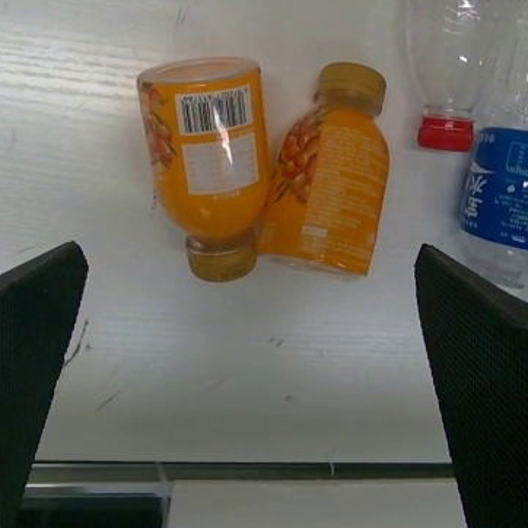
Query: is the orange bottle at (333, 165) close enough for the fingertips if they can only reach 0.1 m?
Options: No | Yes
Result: No
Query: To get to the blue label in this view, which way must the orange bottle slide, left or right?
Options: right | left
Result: right
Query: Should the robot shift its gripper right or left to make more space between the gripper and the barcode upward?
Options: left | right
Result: right
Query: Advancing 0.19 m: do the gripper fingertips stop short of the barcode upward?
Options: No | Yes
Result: No
